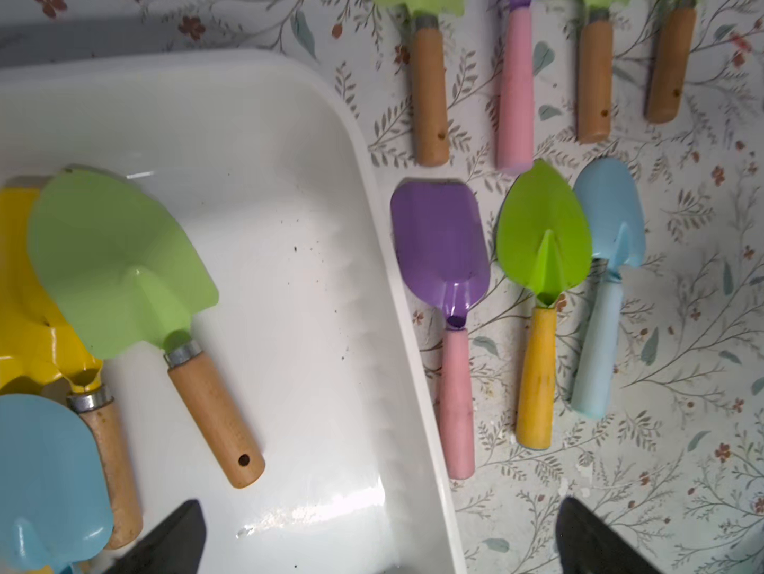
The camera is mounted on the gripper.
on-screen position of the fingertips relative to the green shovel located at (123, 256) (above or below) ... below
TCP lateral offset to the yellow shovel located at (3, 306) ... 18 cm left
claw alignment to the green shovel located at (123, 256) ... 14 cm left, 3 cm up
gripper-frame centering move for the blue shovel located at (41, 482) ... 17 cm left, 6 cm down
